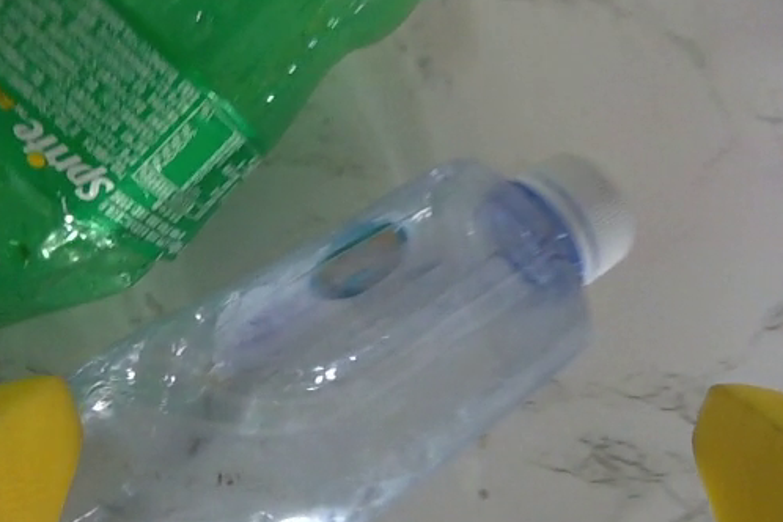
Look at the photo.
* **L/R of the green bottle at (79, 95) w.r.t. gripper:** left
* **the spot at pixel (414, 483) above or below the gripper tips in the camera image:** below
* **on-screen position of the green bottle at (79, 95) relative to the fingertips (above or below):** above
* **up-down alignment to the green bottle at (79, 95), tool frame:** up: 4.3 cm
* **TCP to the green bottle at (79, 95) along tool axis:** 2.3 cm
